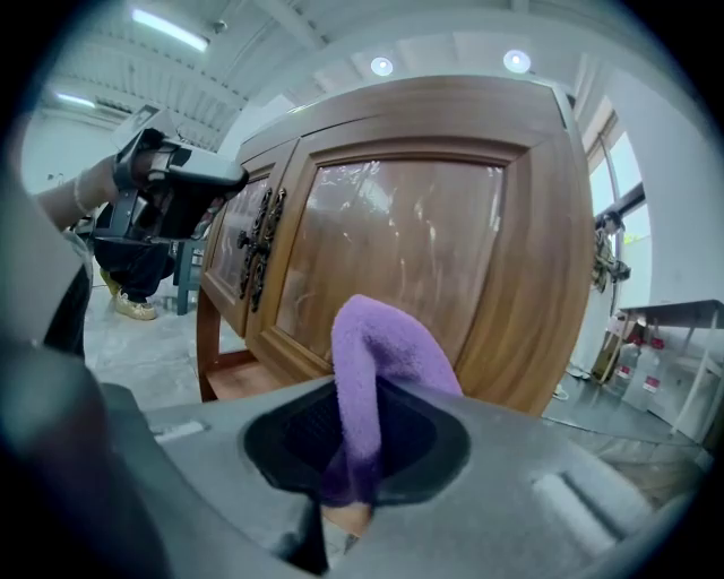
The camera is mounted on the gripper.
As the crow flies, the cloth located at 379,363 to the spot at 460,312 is 0.056 m.
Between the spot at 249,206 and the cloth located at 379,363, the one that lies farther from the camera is the spot at 249,206.
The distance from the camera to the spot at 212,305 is 0.354 m.
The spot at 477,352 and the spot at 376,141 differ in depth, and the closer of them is the spot at 477,352.
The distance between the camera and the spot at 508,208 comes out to 0.079 m.
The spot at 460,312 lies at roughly 0.093 m from the camera.
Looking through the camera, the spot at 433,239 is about 0.103 m away.
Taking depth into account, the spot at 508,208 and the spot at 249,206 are 0.323 m apart.
